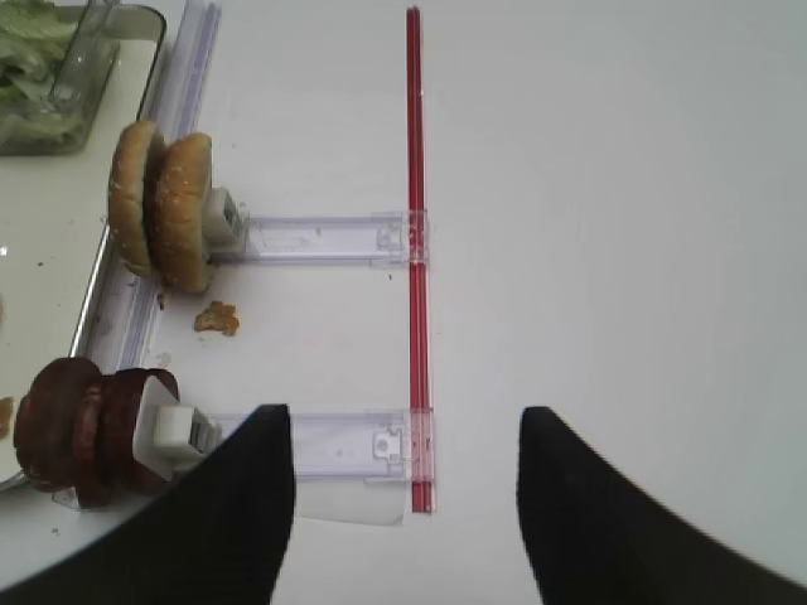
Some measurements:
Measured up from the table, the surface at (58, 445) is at 63 millimeters.
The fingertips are 208 millimeters off the table.
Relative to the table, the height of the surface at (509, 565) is 0 millimeters.
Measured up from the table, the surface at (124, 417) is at 57 millimeters.
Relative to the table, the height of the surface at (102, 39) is 23 millimeters.
